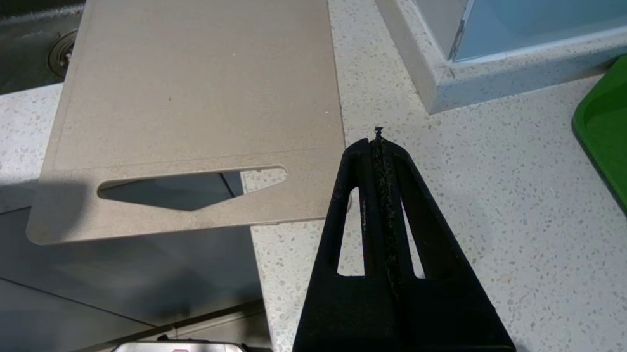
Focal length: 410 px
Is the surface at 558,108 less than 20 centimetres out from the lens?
Nope

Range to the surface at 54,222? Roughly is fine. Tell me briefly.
Its depth is about 32 centimetres.

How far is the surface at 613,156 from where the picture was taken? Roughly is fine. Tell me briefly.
32 centimetres.

